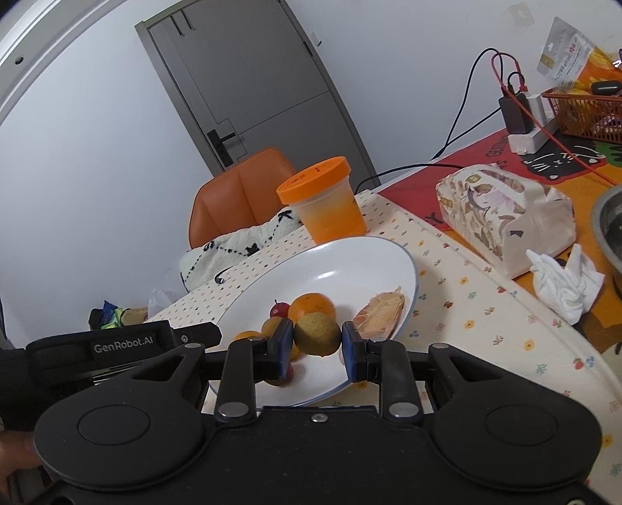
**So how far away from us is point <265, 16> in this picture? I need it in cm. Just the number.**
126

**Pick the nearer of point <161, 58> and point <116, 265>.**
point <161, 58>

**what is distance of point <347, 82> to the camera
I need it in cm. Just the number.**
134

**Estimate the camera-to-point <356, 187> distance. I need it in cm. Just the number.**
175

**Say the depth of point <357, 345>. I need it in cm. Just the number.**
10

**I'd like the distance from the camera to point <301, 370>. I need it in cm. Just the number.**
22

